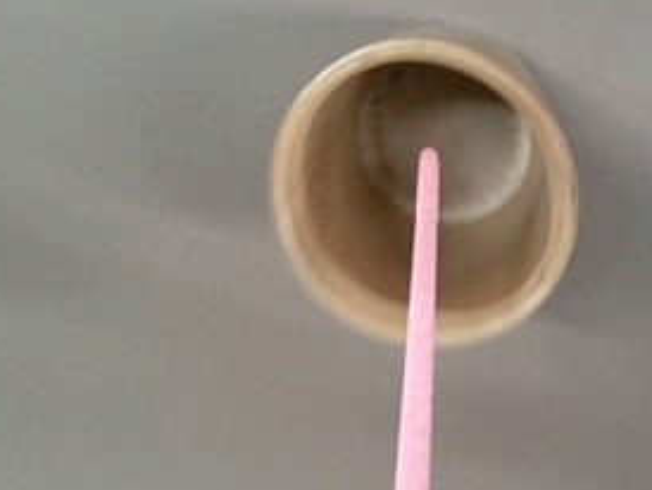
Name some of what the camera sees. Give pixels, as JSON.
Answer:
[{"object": "chopstick", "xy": [415, 438]}]

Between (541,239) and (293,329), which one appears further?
(293,329)

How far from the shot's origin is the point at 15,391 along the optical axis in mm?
421

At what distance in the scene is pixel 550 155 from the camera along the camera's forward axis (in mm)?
236

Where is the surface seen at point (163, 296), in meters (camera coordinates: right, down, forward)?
(-0.066, 0.022, 0.397)

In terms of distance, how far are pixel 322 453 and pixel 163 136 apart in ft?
0.490

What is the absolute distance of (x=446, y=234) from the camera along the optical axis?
1.130 ft

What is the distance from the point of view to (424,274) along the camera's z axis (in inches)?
9.07

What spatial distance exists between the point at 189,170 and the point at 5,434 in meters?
0.151

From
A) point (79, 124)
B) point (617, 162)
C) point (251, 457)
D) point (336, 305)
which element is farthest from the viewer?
point (251, 457)

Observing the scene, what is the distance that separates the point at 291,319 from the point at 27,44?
14.5 centimetres

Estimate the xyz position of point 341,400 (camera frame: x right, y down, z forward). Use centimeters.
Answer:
(0.7, 6.7, 39.8)

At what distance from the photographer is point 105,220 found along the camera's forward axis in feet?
1.284

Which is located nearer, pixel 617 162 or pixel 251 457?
pixel 617 162

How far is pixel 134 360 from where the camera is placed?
40.7cm

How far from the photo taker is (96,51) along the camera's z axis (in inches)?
14.68

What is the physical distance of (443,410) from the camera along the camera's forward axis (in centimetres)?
39.1

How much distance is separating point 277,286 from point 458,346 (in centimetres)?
7.9
